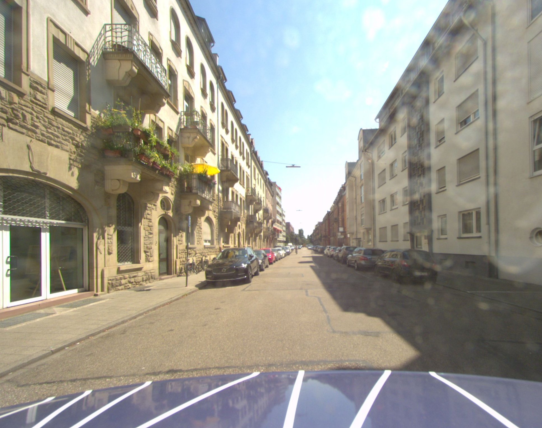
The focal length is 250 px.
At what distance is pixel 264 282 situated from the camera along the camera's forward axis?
39.0 feet

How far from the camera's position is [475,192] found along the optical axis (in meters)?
11.3

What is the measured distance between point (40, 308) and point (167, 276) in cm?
644

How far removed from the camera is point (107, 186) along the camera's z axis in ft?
30.7

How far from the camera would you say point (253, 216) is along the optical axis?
33199 mm

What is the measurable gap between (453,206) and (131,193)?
1546 cm

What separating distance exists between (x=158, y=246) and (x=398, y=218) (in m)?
17.8

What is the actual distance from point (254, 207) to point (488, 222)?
103 feet

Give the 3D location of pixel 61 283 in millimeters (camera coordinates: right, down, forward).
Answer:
(-6756, 2327, 9029)

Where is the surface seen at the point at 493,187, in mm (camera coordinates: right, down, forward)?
(9677, -1194, 10138)

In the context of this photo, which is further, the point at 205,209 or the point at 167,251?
the point at 205,209

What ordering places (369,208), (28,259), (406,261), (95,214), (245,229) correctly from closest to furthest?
(28,259)
(95,214)
(406,261)
(369,208)
(245,229)

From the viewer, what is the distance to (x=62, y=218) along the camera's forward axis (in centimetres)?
809

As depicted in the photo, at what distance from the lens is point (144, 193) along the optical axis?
1147 centimetres

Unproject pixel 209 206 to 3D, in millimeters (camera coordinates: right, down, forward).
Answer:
(-3741, -407, 16844)

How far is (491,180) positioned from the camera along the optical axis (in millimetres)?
10292

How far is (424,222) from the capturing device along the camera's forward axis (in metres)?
16.1

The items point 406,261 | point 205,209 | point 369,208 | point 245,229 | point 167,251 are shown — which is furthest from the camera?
point 245,229

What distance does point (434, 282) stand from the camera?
30.8 ft

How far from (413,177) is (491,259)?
9.10 meters

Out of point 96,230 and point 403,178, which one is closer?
point 96,230

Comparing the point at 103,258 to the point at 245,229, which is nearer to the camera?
the point at 103,258

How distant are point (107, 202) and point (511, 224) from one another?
15101 mm
